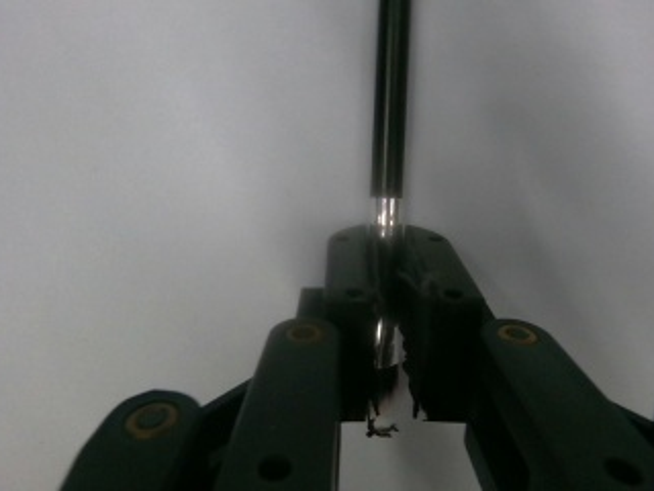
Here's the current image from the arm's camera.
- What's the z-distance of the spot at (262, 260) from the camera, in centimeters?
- 11.0 cm
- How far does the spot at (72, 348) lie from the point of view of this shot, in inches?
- 4.4 in
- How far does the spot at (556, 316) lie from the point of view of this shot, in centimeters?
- 11.2 cm
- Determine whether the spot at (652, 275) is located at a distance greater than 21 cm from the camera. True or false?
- false
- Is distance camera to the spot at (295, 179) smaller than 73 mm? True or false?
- false
